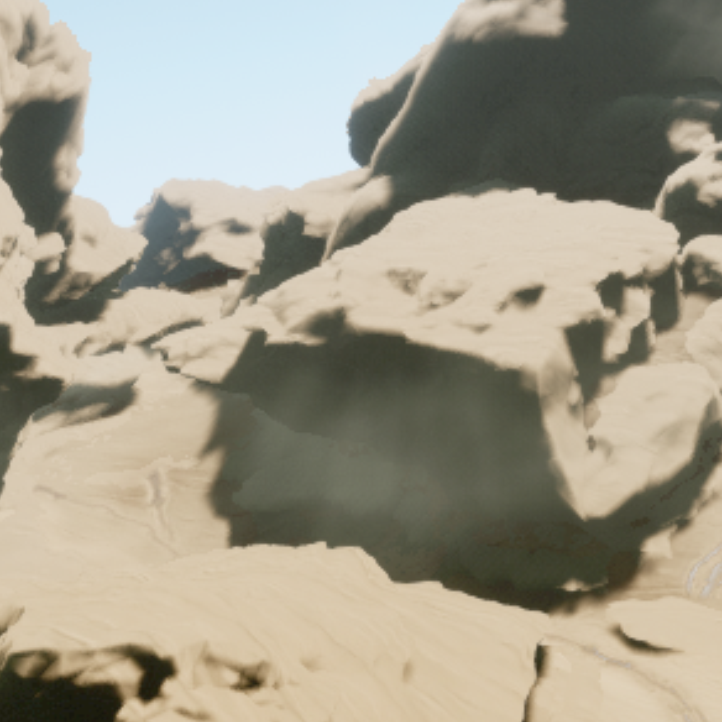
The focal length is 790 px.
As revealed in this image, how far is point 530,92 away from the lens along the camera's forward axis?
7373cm

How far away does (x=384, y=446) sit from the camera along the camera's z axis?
53909 millimetres

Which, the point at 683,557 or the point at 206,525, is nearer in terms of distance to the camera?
the point at 683,557

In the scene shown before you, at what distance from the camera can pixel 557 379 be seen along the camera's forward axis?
44164mm

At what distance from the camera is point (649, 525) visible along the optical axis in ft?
134

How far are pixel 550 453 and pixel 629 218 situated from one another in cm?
2109

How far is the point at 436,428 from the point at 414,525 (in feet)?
22.8

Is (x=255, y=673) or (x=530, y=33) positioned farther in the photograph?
(x=530, y=33)

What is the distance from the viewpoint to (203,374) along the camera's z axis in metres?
56.5

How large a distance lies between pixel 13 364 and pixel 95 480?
1128 inches

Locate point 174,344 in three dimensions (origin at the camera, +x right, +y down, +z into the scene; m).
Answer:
(-13.63, -1.78, 59.78)

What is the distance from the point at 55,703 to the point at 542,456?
28728 millimetres

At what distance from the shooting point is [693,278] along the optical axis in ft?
170

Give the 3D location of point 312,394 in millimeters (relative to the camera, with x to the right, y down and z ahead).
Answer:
(-3078, 1636, 54387)

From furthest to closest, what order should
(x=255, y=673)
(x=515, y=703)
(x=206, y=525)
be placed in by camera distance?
(x=206, y=525)
(x=515, y=703)
(x=255, y=673)

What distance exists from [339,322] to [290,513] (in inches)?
742

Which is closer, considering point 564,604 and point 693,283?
point 564,604

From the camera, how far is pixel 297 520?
62.9 m

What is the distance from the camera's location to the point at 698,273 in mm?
51495

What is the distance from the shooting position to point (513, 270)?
49903mm

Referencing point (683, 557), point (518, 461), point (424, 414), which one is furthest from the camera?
point (424, 414)

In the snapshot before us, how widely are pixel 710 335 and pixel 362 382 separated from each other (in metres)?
21.6

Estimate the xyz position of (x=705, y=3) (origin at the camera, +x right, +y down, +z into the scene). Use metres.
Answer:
(34.11, -35.13, 71.27)
